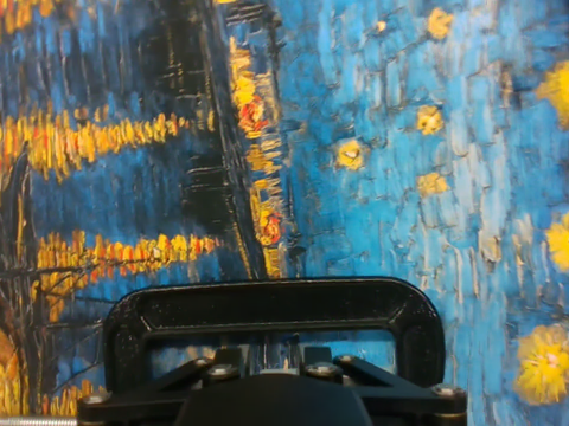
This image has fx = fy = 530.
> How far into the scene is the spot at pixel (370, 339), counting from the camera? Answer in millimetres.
471 millimetres
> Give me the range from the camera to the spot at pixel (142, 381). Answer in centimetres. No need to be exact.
48 centimetres
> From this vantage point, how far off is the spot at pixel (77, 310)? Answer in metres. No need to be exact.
0.50 metres
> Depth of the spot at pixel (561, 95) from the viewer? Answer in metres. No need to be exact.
0.45 metres
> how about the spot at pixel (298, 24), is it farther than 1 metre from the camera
No
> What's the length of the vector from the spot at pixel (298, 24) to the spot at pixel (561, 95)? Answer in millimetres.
228 millimetres
